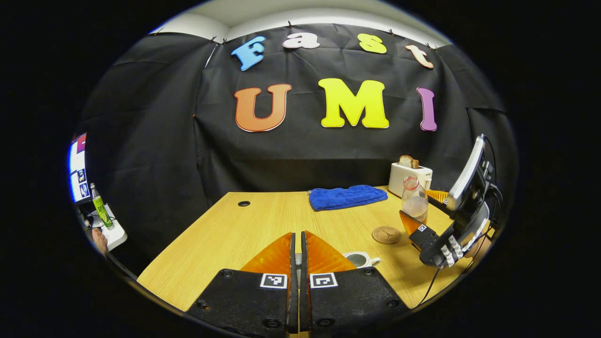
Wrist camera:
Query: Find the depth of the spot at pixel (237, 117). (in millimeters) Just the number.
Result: 673
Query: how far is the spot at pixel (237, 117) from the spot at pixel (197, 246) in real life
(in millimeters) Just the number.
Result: 669
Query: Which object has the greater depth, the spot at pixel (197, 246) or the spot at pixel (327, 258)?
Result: spot at pixel (197, 246)
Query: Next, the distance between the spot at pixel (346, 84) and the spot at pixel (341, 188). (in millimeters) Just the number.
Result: 577
